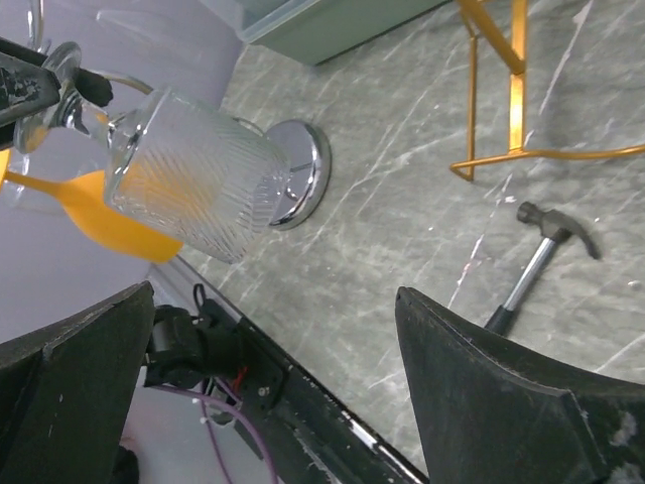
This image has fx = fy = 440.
Estimate, in the real 3D scene, the distance from the ribbed bowl seen at 197,187 to the spot at pixel 238,366. Answer in millimeters.
411
Tell me the distance from the viewpoint to the ribbed bowl seen at 197,187. Answer in millimeters.
201
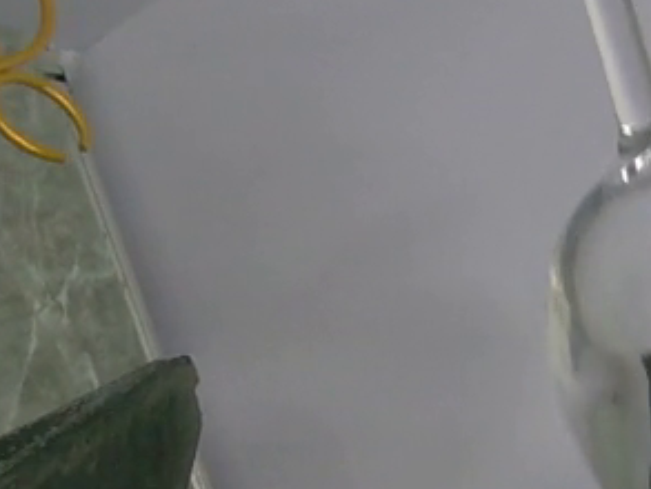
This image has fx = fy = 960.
Estimate, in the real 3D scene, the distance from the spot at pixel 7,361 to the spot at pixel 258,321. Answer in millimeters.
198
Tell me the distance from the viewpoint to the spot at pixel 616,401. Answer in millimeters.
192
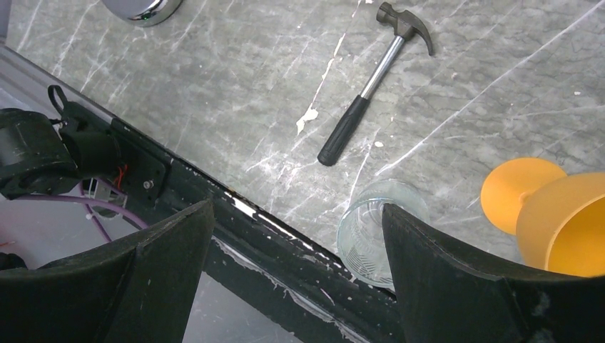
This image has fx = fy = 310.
Estimate, in the real 3D scene, the distance from the spot at pixel 250,26 to the small hammer seen at 349,123. Answer in millimeters.
161
Tell me the distance from the viewpoint to the small hammer seen at 349,123. Answer in millimeters.
319
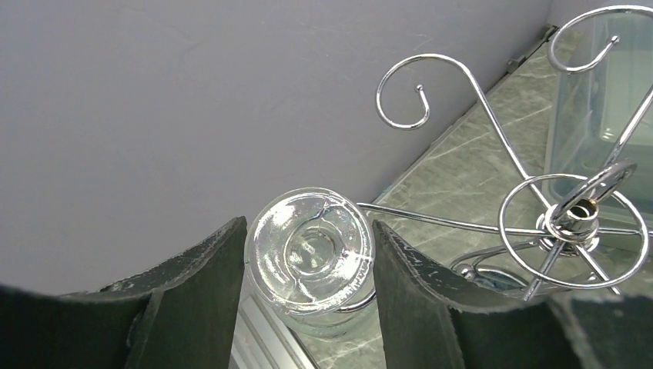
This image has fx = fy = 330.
Estimate, in the real 3D scene, the distance from the spot at pixel 348,302 to the spot at pixel 217,73. Answer in millimeters.
225
Tell me the distance from the viewpoint to the spot at pixel 348,302. Answer in millimeters.
133
